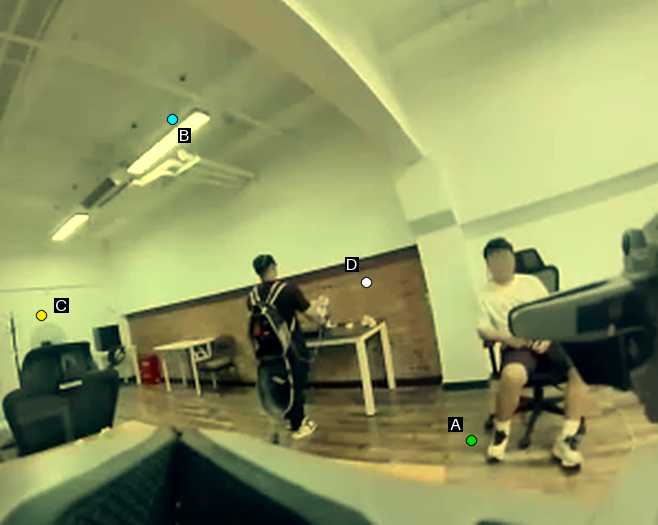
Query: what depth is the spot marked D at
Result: About 3.70 m
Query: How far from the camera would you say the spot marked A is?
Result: About 2.24 m
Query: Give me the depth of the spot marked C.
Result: About 3.88 m
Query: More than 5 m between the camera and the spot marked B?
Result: No
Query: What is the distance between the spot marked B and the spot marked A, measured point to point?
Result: About 3.91 m
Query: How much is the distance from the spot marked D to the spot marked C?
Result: About 4.94 m
